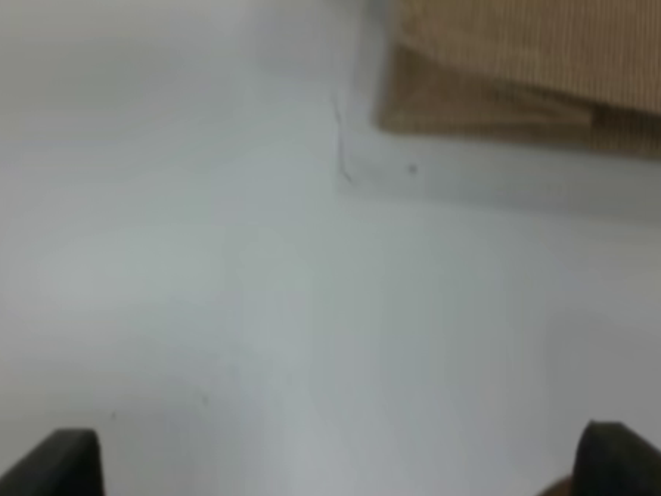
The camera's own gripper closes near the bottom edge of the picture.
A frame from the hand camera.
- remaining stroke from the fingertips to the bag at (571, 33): 226mm
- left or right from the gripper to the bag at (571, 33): right
